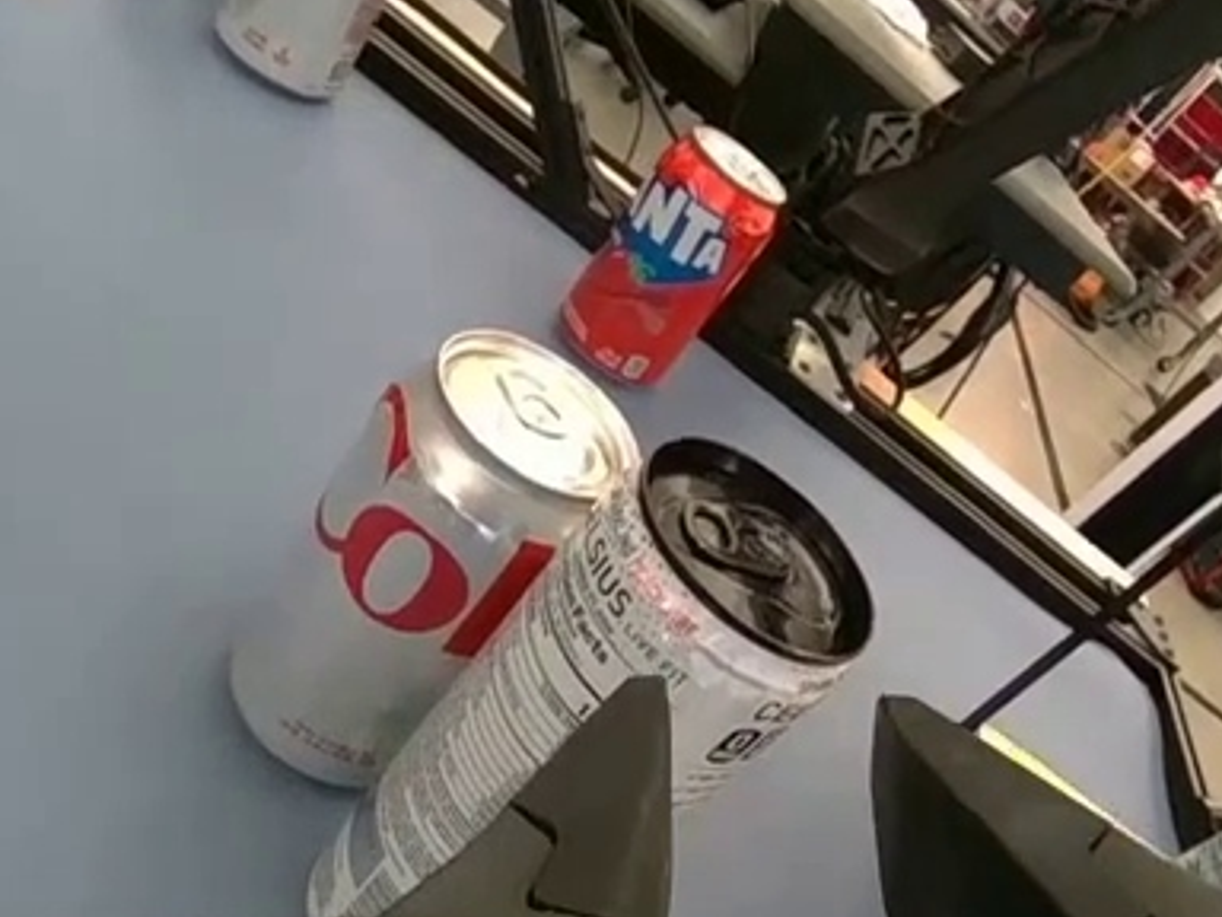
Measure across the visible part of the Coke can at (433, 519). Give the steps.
Real span ≈ 13.1 cm
Opposite edges: (252, 731), (567, 364)
Apparent span = sqrt((567 - 252)^2 + (731 - 364)^2) = 484 px
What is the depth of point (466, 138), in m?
0.618
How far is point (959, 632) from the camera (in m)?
0.602
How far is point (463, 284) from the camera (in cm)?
51.7
